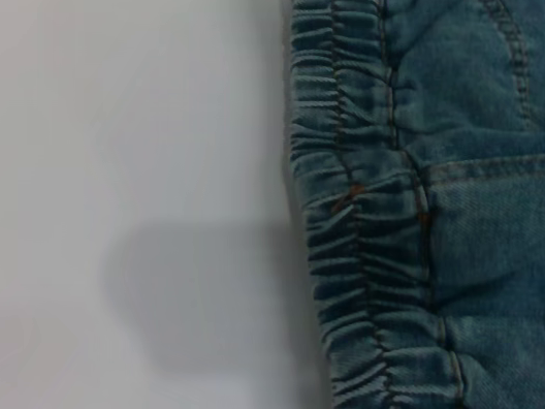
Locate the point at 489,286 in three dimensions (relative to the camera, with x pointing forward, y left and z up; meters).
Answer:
(0.240, -0.082, -0.031)

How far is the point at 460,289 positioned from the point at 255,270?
0.254 feet

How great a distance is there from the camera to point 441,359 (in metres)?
0.224

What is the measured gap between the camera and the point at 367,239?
0.240 m

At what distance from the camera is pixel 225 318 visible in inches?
9.15

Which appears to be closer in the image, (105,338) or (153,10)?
(105,338)

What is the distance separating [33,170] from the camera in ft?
0.814

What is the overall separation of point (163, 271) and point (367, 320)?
7.8 cm

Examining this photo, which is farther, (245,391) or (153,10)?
(153,10)

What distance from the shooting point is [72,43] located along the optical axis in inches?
10.83

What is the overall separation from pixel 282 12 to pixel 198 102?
2.55 inches

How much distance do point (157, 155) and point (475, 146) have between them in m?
0.129

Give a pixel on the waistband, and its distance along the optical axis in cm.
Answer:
[321, 137], 26.3 cm

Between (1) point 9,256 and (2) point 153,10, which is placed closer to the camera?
(1) point 9,256

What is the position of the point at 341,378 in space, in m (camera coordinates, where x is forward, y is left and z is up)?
(0.217, -0.023, -0.060)

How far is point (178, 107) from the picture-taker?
26.8cm

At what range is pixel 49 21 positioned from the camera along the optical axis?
0.914 ft

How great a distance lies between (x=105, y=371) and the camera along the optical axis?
220 mm
